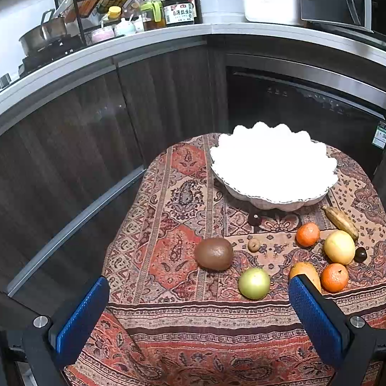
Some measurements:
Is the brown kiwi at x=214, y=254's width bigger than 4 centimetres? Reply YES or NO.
YES
